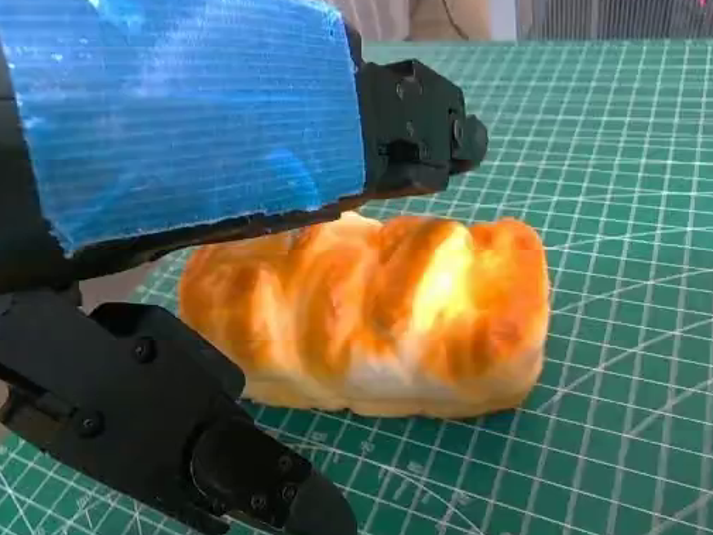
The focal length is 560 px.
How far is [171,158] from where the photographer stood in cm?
6.4

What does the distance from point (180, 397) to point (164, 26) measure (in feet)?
0.174

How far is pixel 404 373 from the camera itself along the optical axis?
0.472 ft

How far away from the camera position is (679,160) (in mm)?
219

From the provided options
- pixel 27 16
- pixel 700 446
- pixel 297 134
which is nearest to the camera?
pixel 27 16

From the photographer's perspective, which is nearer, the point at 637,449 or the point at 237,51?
the point at 237,51

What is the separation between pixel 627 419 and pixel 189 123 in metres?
0.140

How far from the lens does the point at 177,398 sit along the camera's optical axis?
0.281 ft

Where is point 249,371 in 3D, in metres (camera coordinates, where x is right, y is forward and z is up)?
(-0.031, 0.158, -0.030)

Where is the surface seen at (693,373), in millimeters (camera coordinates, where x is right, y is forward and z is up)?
(97, 155, -30)

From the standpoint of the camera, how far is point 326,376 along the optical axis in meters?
0.152

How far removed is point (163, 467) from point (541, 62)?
11.22 inches

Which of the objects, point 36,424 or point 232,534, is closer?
point 36,424

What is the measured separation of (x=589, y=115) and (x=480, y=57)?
0.087m

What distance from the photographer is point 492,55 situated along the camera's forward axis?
31.5 centimetres

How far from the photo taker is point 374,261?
0.506 feet

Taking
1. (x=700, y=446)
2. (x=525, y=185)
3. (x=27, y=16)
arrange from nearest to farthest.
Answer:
1. (x=27, y=16)
2. (x=700, y=446)
3. (x=525, y=185)

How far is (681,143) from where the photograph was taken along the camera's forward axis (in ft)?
0.742

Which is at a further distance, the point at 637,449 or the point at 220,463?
the point at 637,449

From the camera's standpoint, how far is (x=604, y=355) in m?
0.165

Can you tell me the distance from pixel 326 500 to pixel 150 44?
0.274ft

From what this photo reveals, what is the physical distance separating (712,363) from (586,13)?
97.7 centimetres

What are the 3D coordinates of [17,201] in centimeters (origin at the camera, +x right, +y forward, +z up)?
(-3.3, 5.5, 0.7)
